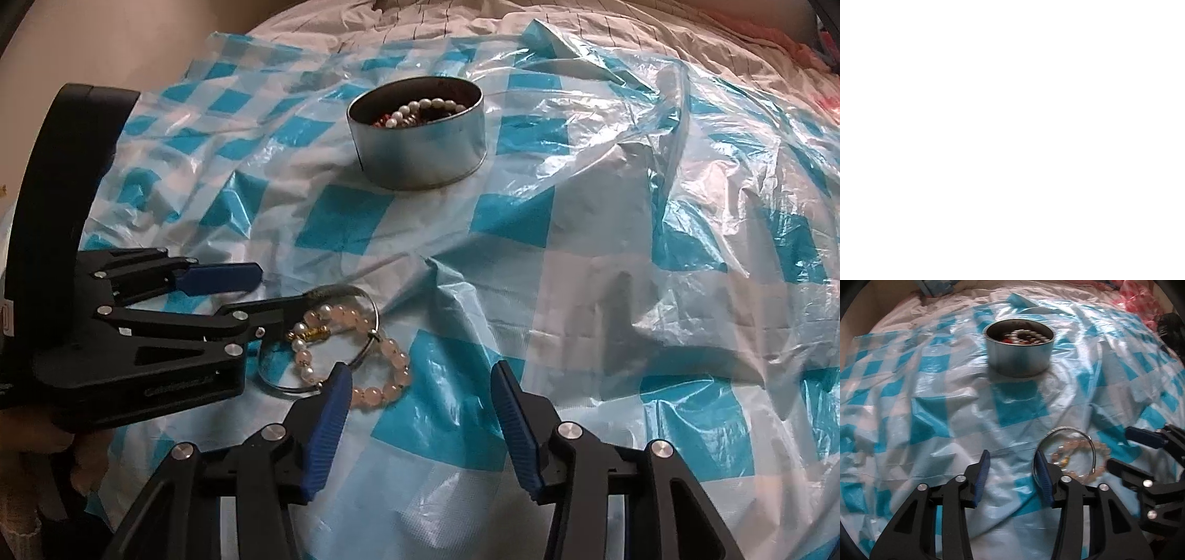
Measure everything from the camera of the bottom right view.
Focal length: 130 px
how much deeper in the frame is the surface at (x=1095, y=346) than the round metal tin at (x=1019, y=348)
3.8 centimetres
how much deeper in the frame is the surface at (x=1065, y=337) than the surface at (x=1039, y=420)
7.1 centimetres
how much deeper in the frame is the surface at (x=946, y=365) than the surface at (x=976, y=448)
4.9 centimetres
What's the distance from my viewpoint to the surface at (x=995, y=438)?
13.3 centimetres
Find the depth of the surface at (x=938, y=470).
11.2 centimetres
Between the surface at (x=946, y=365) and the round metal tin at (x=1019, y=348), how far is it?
12.0 centimetres
